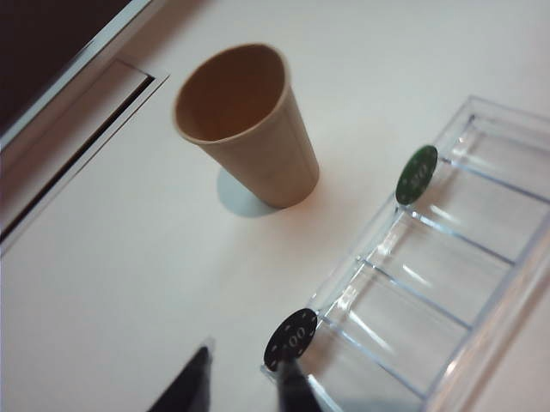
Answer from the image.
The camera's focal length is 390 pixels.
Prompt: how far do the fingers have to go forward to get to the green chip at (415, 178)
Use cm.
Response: It's 14.4 centimetres.

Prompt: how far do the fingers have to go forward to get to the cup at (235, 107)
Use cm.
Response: It's 19.1 centimetres.

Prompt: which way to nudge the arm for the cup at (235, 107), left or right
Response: left

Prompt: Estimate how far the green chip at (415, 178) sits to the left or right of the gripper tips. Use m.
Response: That's 0.086 metres to the right.

